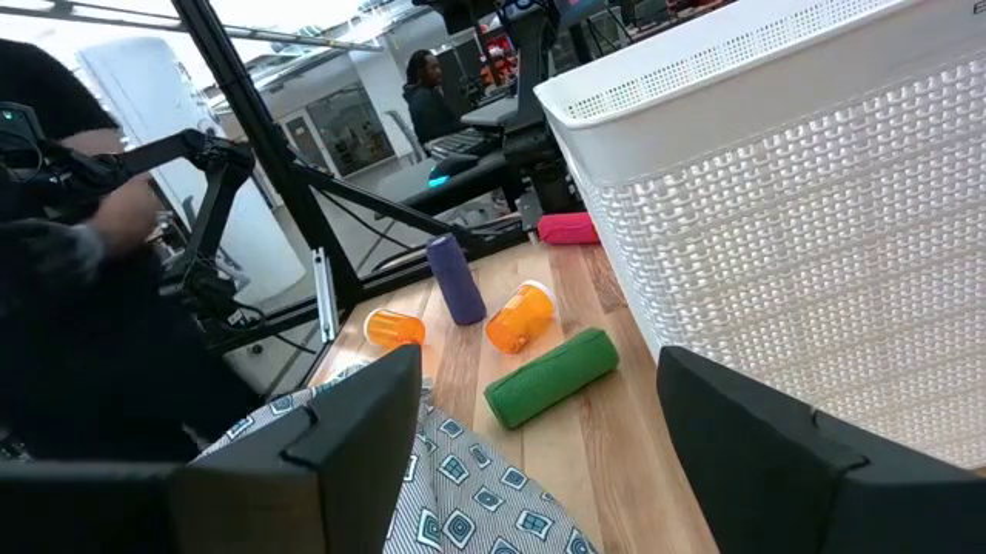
Query: If the picture loses rows of pixels from its top, does the purple roll at (447, 259) outlast the green roll at (543, 383)?
Result: no
Query: Suppose the wrist-camera picture is spun 180 degrees. Of the green roll at (543, 383) or the purple roll at (447, 259), which ends up closer to the image's bottom?
Result: the purple roll
